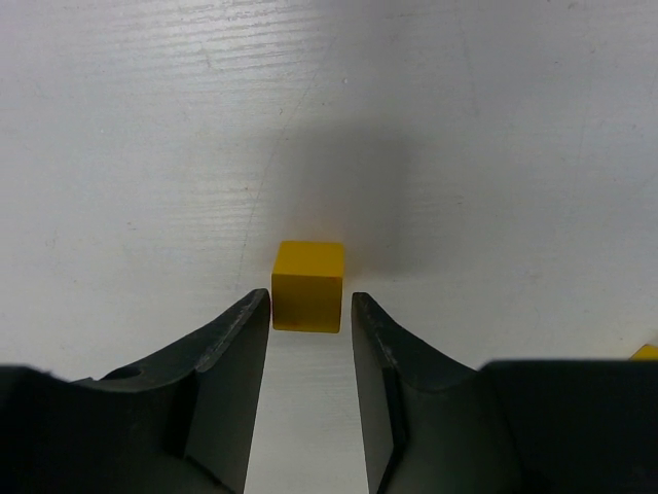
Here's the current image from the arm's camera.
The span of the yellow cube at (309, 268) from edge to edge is 0.025 m.
